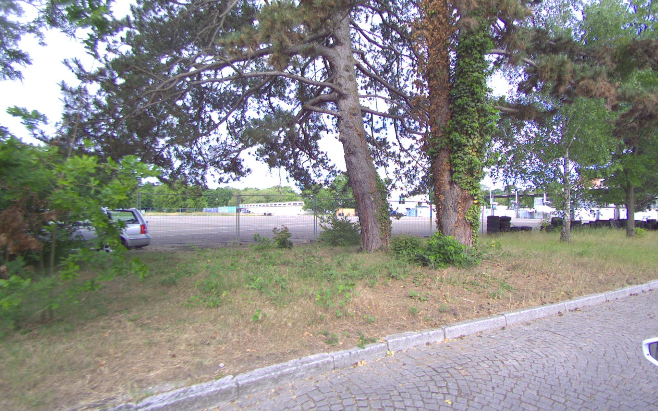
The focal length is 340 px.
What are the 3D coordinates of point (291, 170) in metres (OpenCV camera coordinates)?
(-1.92, -1.73, 16.31)

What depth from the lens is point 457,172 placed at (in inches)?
295

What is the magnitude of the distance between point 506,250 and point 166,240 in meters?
13.0

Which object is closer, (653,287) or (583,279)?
(583,279)

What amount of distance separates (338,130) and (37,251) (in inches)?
283

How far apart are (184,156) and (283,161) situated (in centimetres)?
486

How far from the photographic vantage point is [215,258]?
7.71 metres

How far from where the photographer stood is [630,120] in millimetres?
8509

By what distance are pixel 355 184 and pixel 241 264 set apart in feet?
12.3

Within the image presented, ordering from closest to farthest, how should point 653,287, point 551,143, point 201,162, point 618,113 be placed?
point 653,287
point 618,113
point 201,162
point 551,143

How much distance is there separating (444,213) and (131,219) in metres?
9.08

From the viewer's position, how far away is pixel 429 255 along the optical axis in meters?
6.93

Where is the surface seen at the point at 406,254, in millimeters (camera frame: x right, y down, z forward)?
(1683, 1014, 7579)

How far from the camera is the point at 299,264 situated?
259 inches

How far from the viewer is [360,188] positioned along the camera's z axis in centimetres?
892

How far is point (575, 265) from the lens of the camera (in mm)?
7960

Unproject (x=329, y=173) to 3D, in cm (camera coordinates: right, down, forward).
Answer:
(-10, -154, 1548)

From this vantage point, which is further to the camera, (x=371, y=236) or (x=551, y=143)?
(x=551, y=143)

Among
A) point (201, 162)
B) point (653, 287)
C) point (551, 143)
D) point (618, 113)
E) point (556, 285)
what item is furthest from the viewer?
point (551, 143)

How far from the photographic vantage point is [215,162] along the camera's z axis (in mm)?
13686

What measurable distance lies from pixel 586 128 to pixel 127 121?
15.2m

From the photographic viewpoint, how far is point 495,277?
6.36m

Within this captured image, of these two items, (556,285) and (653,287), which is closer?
(556,285)
